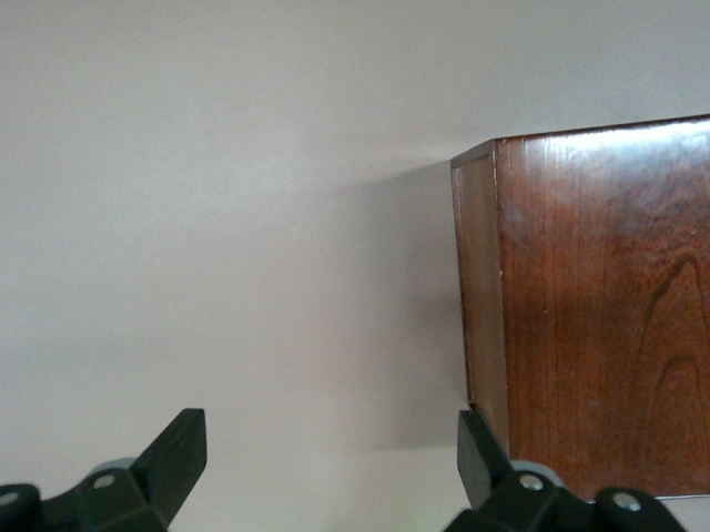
From this vantage point, how far off is the box located at (598, 298)?
Answer: ~37.2 cm
How far from the box located at (598, 298) is the spot at (30, 392)?
Answer: ~77.6 cm
Compare the spot at (286, 153) with the spot at (667, 270): which one is closer to the camera?
Answer: the spot at (667, 270)
